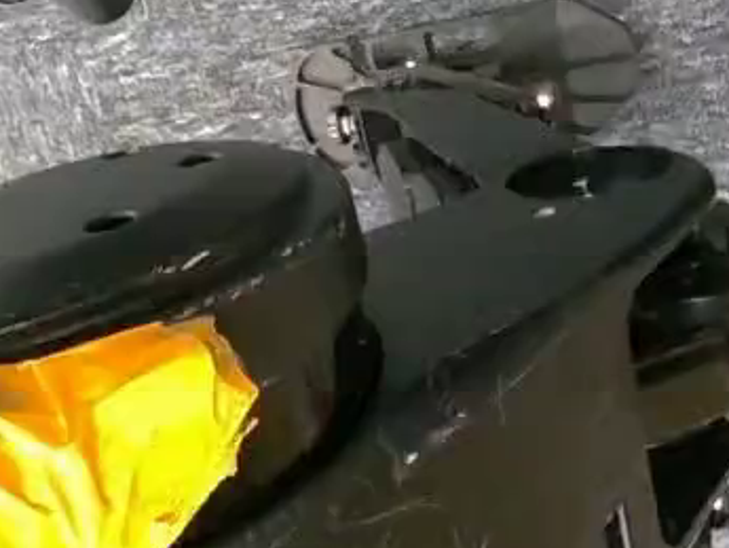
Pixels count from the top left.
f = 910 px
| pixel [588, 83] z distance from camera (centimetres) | 57 |
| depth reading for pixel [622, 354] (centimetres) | 20 |
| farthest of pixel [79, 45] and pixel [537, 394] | pixel [79, 45] |
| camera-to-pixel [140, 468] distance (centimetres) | 11 |
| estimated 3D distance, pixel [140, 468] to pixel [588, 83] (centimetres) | 51 |
